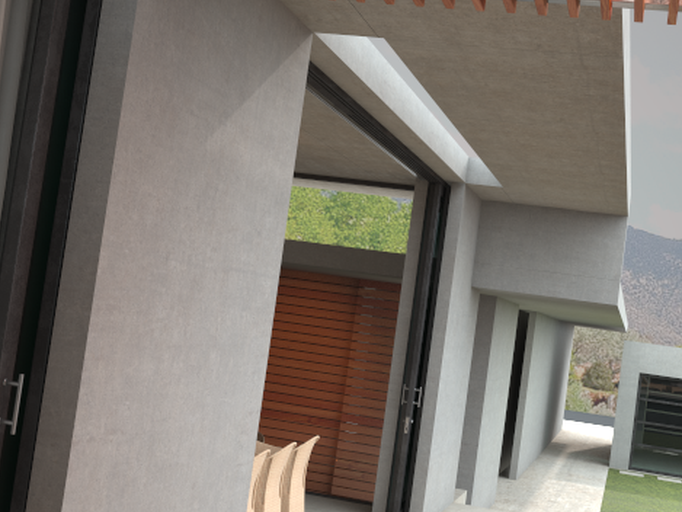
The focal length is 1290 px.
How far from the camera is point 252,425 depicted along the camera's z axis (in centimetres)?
615

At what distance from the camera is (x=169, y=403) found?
4.98 meters

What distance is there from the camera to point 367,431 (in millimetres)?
16751

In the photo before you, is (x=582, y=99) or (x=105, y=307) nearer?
(x=105, y=307)

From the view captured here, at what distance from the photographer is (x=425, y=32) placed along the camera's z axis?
6.02 meters

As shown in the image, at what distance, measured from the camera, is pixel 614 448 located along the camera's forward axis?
2846cm

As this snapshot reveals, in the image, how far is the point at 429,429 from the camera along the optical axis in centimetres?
1215

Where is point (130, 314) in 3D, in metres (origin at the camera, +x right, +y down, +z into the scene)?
(-0.74, 0.21, 4.47)

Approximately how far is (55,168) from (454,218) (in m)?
8.23

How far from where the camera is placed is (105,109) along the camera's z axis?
165 inches

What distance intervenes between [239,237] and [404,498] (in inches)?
289

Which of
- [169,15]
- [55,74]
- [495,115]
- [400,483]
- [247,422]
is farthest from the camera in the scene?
[400,483]

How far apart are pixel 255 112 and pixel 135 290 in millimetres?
1361

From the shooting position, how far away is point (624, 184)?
10.7 m

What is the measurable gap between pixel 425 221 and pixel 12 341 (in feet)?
28.1

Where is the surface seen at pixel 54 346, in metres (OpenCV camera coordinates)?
(-0.93, 0.30, 4.16)

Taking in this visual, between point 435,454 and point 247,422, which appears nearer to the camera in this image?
point 247,422

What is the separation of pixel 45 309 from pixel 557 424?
1265 inches

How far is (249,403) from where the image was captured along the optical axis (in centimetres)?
605

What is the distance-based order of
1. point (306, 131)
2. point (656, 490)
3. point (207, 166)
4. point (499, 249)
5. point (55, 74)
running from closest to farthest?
point (55, 74)
point (207, 166)
point (306, 131)
point (499, 249)
point (656, 490)

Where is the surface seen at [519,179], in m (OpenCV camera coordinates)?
(1.57, -0.68, 11.37)

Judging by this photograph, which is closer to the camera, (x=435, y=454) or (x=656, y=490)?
(x=435, y=454)

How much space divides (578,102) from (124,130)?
12.3ft
